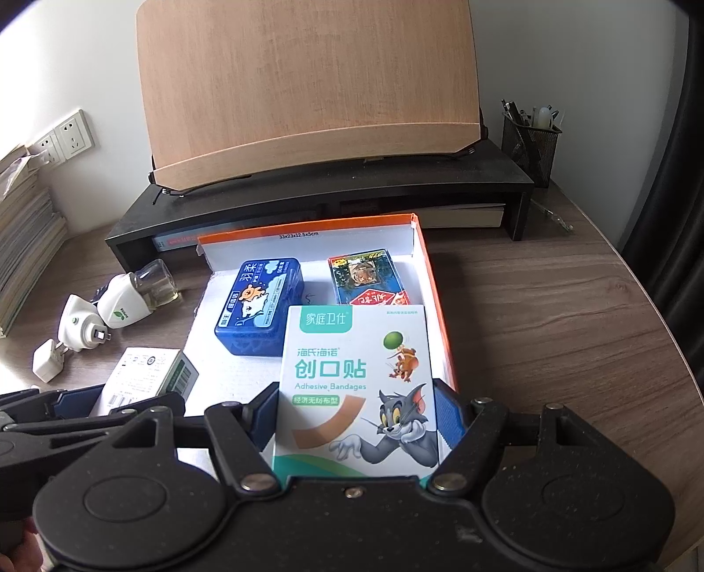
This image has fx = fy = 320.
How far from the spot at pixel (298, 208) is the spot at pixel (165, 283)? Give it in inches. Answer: 6.4in
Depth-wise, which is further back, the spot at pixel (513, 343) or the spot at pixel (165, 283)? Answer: the spot at pixel (165, 283)
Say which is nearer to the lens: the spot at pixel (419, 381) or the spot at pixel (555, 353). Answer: the spot at pixel (419, 381)
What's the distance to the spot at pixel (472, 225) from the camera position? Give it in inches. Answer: 13.9in
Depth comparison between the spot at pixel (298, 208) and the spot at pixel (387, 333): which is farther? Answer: the spot at pixel (298, 208)
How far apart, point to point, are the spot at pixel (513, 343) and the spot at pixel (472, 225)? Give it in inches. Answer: 6.3in
